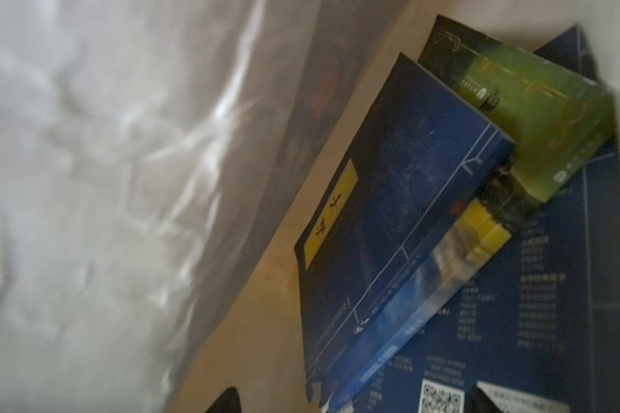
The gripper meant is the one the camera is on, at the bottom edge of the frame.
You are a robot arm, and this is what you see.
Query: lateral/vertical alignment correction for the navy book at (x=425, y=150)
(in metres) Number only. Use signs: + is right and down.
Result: (+0.04, -0.04)
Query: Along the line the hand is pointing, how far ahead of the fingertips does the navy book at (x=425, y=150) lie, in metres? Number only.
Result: 0.10
